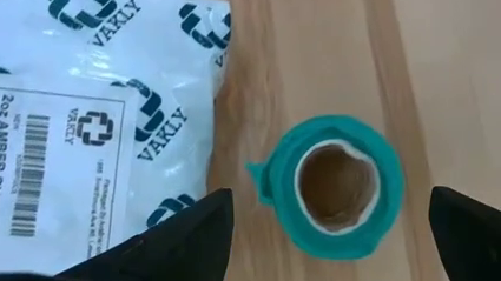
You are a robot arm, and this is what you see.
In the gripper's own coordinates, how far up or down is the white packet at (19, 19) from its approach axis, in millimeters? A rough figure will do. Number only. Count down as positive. -49
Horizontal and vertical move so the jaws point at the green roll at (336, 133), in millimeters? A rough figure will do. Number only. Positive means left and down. (-2, -14)
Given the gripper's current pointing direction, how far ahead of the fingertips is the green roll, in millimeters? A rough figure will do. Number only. 24
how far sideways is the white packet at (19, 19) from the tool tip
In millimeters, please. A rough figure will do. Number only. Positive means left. 112
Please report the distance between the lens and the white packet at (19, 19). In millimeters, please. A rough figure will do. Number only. 136
